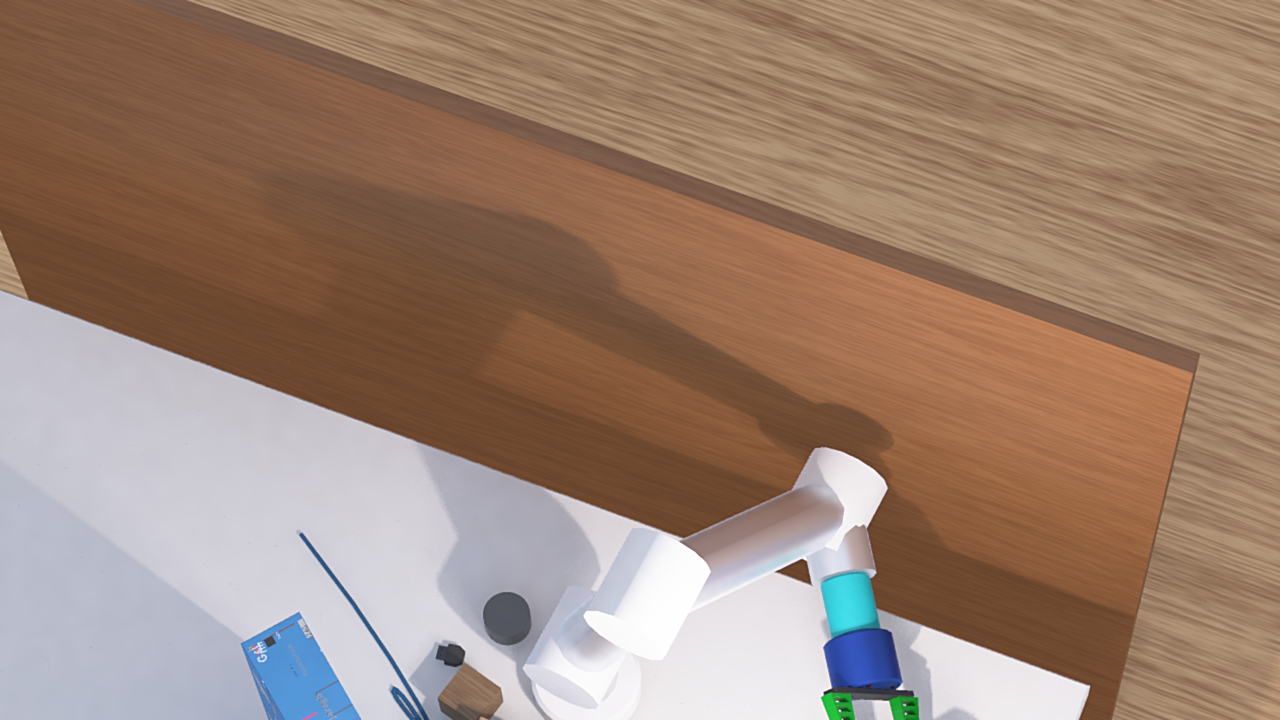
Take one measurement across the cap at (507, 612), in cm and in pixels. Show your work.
Physical span ≈ 5.1 cm
Edges: (507, 592), (507, 644)
Span in the image = 644 - 592 = 52 px
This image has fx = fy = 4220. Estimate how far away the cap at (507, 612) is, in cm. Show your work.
Depth = focal length * physical span / span in the image = 4220 * 5.1 / 52 = 413.9 cm
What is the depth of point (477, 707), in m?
4.023
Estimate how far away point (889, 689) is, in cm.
396.1
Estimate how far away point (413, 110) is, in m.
3.805
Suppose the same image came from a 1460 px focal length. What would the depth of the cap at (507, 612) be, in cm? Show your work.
Depth = focal length * physical span / span in the image = 1460 * 5.1 / 52 = 143.2 cm
